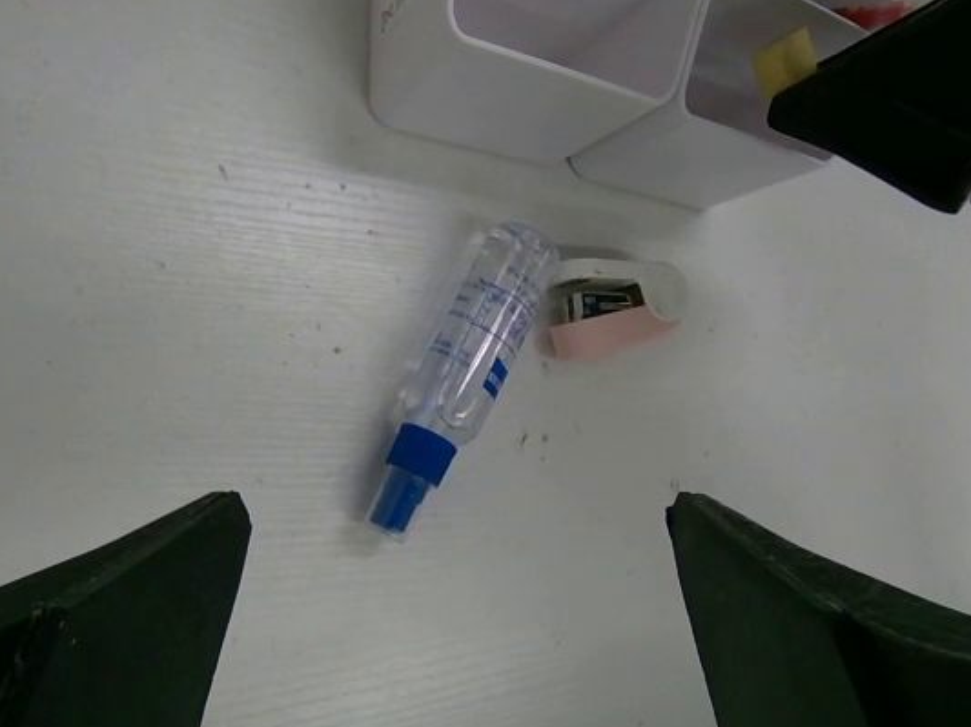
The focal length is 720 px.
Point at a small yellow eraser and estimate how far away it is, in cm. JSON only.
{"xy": [786, 62], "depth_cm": 26.4}
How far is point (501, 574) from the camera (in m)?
0.30
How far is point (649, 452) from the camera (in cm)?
33.9
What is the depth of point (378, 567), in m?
0.27
